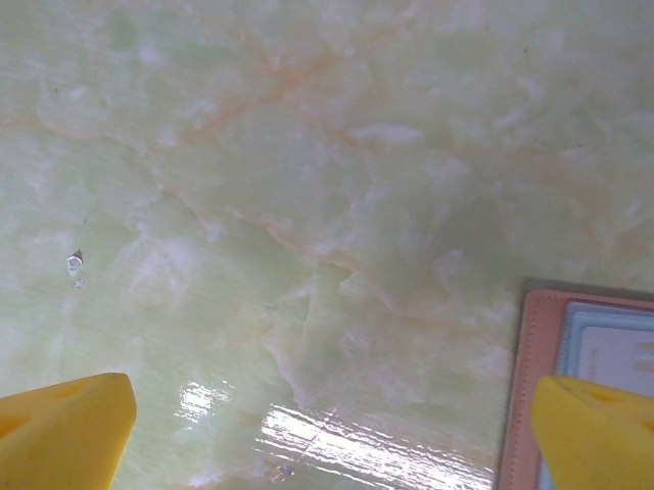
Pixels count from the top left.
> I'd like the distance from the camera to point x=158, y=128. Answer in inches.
6.8 inches
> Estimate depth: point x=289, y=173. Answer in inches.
6.8 inches
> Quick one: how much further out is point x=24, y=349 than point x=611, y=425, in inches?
4.3 inches
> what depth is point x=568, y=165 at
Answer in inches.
6.8 inches
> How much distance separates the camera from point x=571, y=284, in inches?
6.8 inches
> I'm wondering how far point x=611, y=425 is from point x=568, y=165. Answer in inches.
5.4 inches
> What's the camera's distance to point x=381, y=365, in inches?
6.8 inches
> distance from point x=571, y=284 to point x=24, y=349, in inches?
9.5 inches
